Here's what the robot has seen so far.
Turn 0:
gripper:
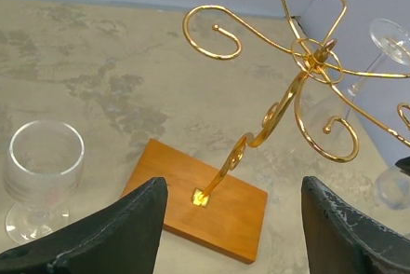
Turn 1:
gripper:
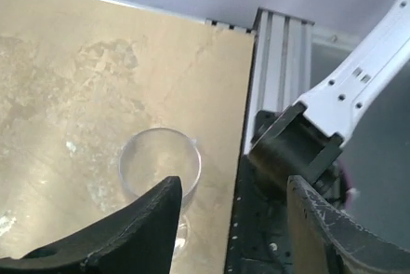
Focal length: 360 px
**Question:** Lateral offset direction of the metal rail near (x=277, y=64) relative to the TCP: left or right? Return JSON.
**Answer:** {"value": "right"}

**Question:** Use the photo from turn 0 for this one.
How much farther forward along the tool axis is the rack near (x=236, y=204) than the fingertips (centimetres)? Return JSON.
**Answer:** {"value_cm": 20.5}

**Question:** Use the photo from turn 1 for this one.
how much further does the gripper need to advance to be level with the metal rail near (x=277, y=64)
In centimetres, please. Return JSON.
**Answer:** {"value_cm": 37.0}

